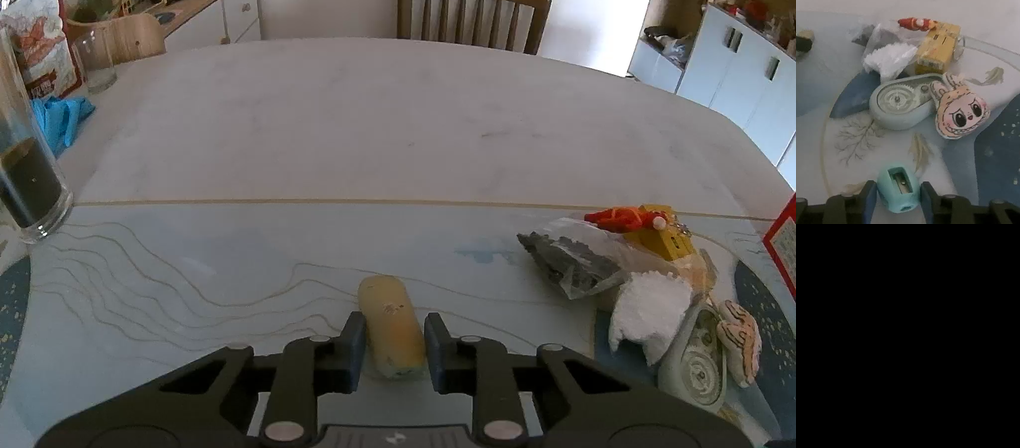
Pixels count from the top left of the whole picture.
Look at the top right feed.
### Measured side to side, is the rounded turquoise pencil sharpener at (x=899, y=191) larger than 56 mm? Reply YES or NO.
NO

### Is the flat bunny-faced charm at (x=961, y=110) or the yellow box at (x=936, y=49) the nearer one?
flat bunny-faced charm

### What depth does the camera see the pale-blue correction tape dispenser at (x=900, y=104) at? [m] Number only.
0.198

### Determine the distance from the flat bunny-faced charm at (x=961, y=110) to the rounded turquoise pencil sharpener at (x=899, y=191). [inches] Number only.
3.4

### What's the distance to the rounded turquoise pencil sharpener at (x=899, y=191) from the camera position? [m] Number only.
0.134

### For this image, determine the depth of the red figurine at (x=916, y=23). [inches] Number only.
8.7

